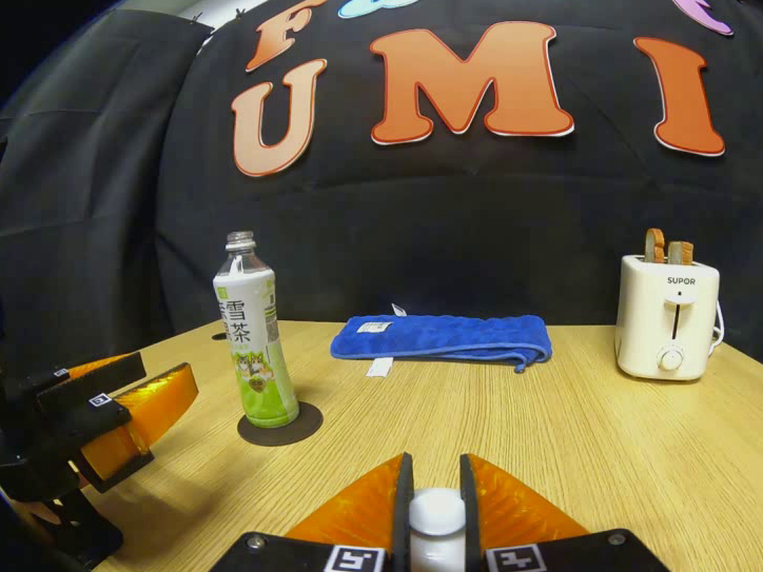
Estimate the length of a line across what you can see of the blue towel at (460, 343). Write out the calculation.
Physical size ≈ 35.4 cm
Edge pixels: (332, 343), (550, 343)
Size in pixels = 550 − 332 = 218 px
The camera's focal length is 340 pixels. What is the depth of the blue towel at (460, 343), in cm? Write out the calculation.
Distance from the camera = focal length × physical size ÷ size in pixels = 340 × 35.4 ÷ 218 = 55.2 cm
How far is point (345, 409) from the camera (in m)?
0.355
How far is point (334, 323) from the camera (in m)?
0.740
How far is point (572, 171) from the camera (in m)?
0.522
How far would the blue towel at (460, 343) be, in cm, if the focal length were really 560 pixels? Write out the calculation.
Distance from the camera = focal length × physical size ÷ size in pixels = 560 × 35.4 ÷ 218 = 90.9 cm
